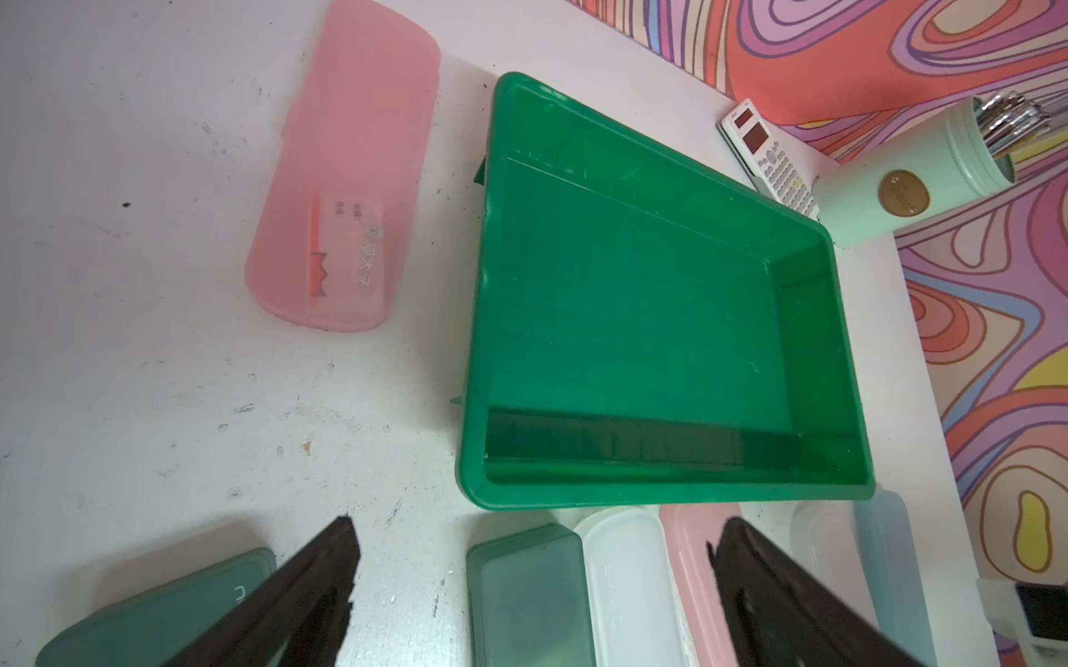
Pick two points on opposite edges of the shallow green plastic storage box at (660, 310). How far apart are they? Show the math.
Physical span ≈ 23.9 cm
Edges: (655, 142), (666, 502)
Span in the image = sqrt((666 - 655)^2 + (502 - 142)^2) = 360 px
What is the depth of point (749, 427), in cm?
35.4
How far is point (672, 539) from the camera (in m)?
0.283
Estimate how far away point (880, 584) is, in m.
0.387
